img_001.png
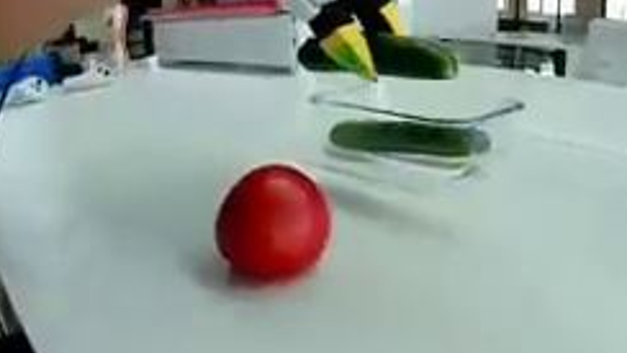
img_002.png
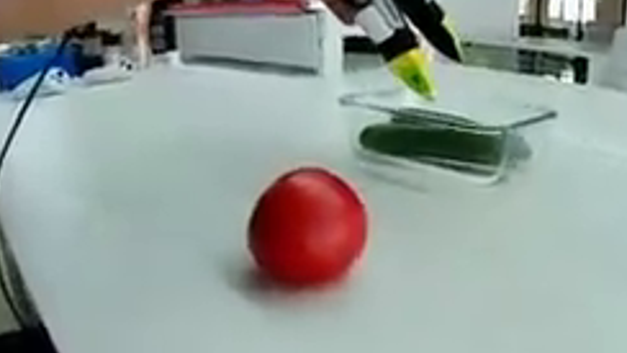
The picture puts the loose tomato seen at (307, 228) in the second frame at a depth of 29.7 centimetres.
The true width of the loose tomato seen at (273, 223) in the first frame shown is 7.3 centimetres.
